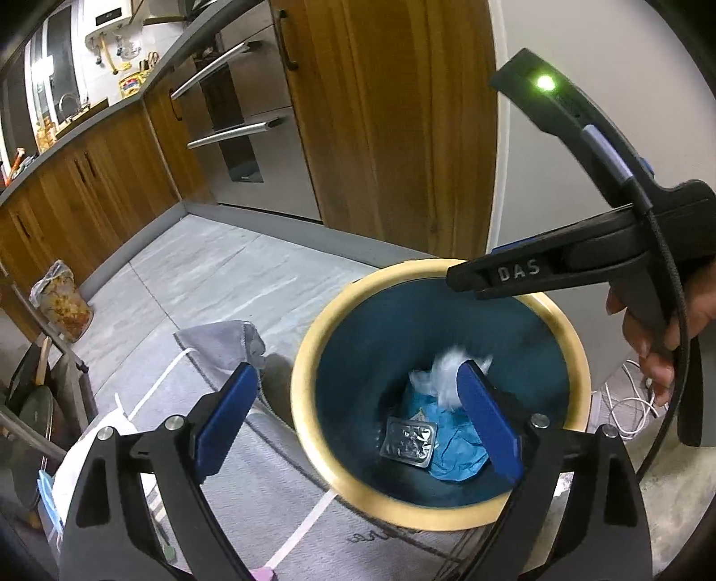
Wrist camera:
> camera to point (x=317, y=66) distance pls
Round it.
38 cm
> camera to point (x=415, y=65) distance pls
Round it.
31 cm
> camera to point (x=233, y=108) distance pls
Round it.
57 cm
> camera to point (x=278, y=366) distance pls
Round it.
54 cm
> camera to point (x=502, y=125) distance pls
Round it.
23 cm
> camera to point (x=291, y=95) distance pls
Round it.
46 cm
